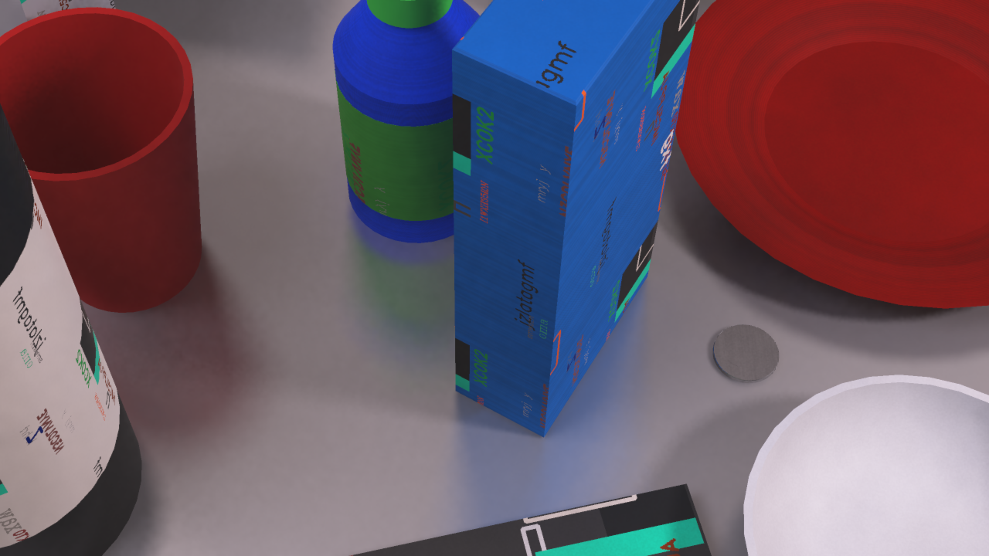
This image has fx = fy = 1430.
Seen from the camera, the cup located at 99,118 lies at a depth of 21.2 in.
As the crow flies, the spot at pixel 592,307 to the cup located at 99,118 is 7.9 in.
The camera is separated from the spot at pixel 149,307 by 21.6 in.
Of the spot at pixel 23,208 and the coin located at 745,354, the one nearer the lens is the spot at pixel 23,208.
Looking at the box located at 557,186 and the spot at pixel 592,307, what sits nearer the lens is the box located at 557,186.
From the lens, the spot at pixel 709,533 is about 19.7 in away.
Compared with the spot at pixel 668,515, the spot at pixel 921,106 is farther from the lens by 4.5 in.
